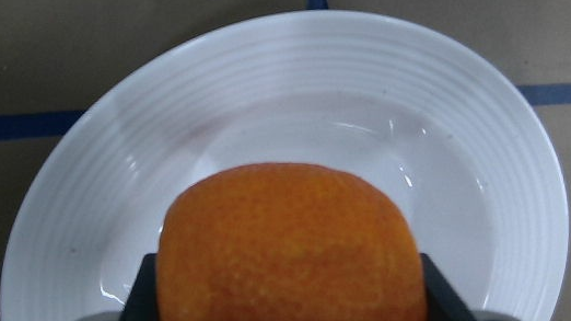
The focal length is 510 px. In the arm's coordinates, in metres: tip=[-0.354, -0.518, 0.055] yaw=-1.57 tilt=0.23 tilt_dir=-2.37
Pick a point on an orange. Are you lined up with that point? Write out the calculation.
Orange: at (288, 260)
Spot straight below the gripper: (251, 196)
Gap right in the image ≈ -0.006 m, after correcting for the viewing angle (in raw pixels, the point is right of the landing spot)
Gap up in the image ≈ 0.027 m, after correcting for the viewing angle (in raw pixels, the point is below the landing spot)
Image right, in the arm's axes = (cos(yaw), sin(yaw)) = (cos(-1.57), sin(-1.57)) = (0.001, -1.000)
Image up, in the arm's axes = (-sin(yaw), cos(yaw)) = (1.000, 0.001)
Move = gap right * image right + gap up * image up = -0.006 * (0.001, -1.000) + 0.027 * (1.000, 0.001) = (0.027, 0.006) m
Target = tip + move = (-0.354, -0.518) + (0.027, 0.006) = (-0.327, -0.512) m
Length of the move = sqrt(0.027^2 + 0.006^2) = 0.028 m
Lined up (within 0.02 m)? 0.028 >= 0.02, so no
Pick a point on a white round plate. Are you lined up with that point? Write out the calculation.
White round plate: at (377, 98)
Spot straight below the gripper: (251, 196)
Gap right in the image ≈ 0.045 m
Gap up in the image ≈ 0.046 m
Image right, in the arm's axes = (cos(yaw), sin(yaw)) = (cos(-1.57), sin(-1.57)) = (0.001, -1.000)
Image up, in the arm's axes = (-sin(yaw), cos(yaw)) = (1.000, 0.001)
Move = gap right * image right + gap up * image up = 0.045 * (0.001, -1.000) + 0.046 * (1.000, 0.001) = (0.046, -0.045) m
Target = tip + move = (-0.354, -0.518) + (0.046, -0.045) = (-0.308, -0.563) m
Length of the move = sqrt(0.046^2 + (-0.045)^2) = 0.064 m
Lined up (within 0.02 m)? 0.064 >= 0.02, so no
